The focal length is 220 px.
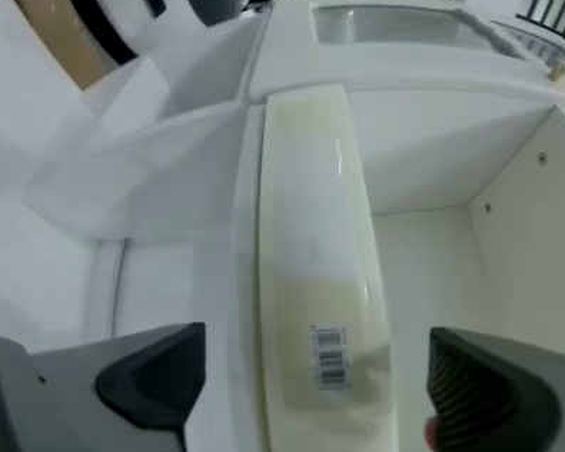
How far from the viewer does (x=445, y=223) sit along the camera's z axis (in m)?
0.29

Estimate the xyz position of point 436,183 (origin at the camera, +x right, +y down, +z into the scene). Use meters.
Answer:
(0.210, -0.059, 0.249)

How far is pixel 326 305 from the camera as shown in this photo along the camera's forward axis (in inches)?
3.35

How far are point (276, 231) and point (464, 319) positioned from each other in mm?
324

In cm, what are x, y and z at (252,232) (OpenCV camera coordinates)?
(-1.6, 0.3, 11.4)

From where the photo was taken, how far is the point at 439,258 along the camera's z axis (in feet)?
0.91

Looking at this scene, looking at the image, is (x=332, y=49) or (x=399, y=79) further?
(x=332, y=49)

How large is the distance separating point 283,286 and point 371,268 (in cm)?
3.9

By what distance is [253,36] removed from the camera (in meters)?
0.30

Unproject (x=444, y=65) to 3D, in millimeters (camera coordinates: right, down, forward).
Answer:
(129, -135, 123)

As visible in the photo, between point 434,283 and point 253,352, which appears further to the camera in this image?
point 434,283

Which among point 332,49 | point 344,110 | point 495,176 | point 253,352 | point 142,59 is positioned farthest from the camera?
point 142,59

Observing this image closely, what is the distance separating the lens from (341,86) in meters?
0.13

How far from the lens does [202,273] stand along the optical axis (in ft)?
1.24

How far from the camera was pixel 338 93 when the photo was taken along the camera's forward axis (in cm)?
13.0

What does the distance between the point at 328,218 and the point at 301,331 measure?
0.168 feet

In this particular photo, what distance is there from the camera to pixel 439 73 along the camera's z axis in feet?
0.40

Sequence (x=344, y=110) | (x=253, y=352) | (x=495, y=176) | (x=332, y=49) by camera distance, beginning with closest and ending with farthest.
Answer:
(x=253, y=352) < (x=344, y=110) < (x=332, y=49) < (x=495, y=176)

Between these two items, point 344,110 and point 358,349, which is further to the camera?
point 344,110

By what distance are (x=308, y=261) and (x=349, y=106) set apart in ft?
0.45

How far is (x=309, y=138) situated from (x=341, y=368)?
117 millimetres

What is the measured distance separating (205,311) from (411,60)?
42.4cm

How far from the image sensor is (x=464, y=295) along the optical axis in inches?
9.73
